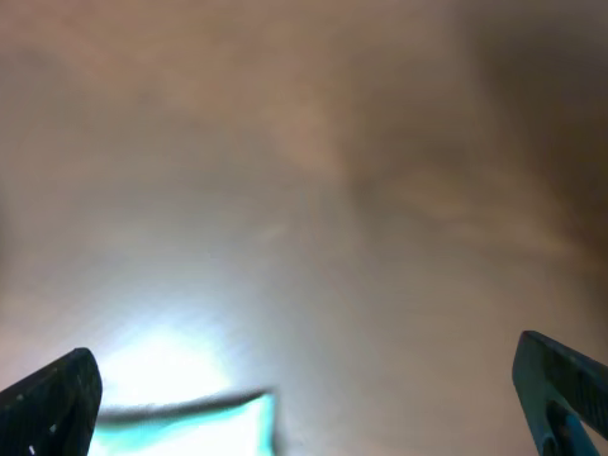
Tell me how far it is between the surface at column 74, row 164 and the surface at column 17, row 252. Reply in plain English.
Answer:
7.5 centimeters
what is distance of the surface at column 580, row 299 to the camera
Reply in plain English.
Answer:
The depth is 28.9 centimeters.
How far into the scene is the surface at column 158, row 417, counting from the camera? Reply in plain English.
Answer:
That's 28.3 centimeters.
How far does the camera sit from the surface at column 17, row 252? Reply in plain English.
Answer:
Around 28.7 centimeters.
How far is the surface at column 521, row 264 from where the picture was taken? Reply in plain English.
Answer:
About 29.0 centimeters.
